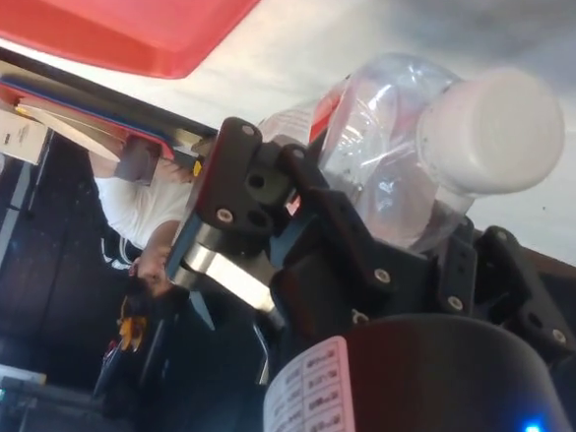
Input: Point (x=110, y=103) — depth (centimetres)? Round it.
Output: The camera is 118 centimeters from point (x=110, y=103).
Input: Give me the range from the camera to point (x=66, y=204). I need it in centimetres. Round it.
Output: Depth: 357 centimeters.
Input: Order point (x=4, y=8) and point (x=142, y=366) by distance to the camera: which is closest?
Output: Point (x=4, y=8) is nearer.
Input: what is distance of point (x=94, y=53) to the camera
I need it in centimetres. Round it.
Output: Depth: 41 centimeters.
